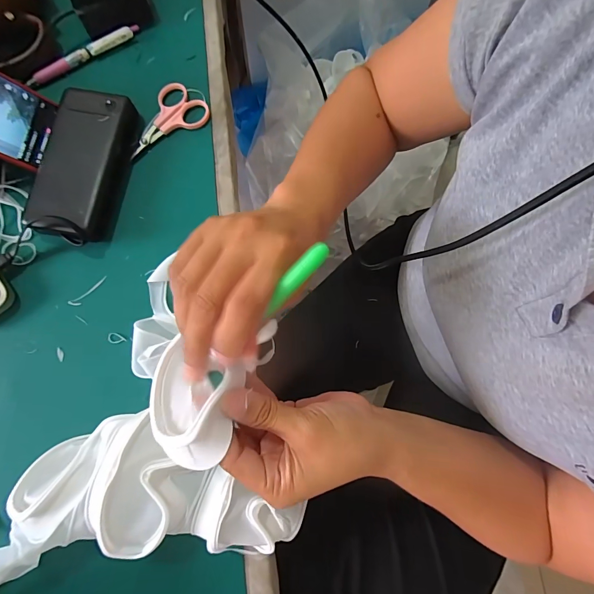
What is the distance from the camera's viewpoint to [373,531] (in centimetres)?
35.8

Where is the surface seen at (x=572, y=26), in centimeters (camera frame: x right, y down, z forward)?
(13.6, -13.3, 17.0)

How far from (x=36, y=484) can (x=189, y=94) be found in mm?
401

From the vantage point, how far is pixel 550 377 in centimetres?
21.8

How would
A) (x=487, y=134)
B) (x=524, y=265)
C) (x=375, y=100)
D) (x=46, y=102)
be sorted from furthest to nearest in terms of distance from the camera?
(x=46, y=102)
(x=375, y=100)
(x=487, y=134)
(x=524, y=265)

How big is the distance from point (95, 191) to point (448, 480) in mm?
395

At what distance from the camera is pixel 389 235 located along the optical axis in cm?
57.2

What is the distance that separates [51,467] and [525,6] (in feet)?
1.468

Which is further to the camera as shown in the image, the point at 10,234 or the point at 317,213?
the point at 10,234

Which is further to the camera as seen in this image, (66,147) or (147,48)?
(147,48)

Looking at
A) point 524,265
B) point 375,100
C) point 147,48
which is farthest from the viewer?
point 147,48

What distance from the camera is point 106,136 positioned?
13.71 inches

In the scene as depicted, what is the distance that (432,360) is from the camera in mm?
410

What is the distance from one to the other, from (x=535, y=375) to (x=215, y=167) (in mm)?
342

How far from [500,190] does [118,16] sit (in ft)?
1.439

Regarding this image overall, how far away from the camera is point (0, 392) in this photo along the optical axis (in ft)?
1.062

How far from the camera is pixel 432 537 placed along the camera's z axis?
14.38 inches

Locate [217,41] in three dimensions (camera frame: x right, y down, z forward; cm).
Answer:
(-9.1, -29.5, 40.0)

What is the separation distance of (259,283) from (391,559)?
0.340 m

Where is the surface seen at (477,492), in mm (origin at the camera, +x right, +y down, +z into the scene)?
(139, 151, 268)

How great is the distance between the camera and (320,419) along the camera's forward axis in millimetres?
219

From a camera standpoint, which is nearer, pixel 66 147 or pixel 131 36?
pixel 66 147

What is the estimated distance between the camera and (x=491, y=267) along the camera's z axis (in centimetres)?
23.6
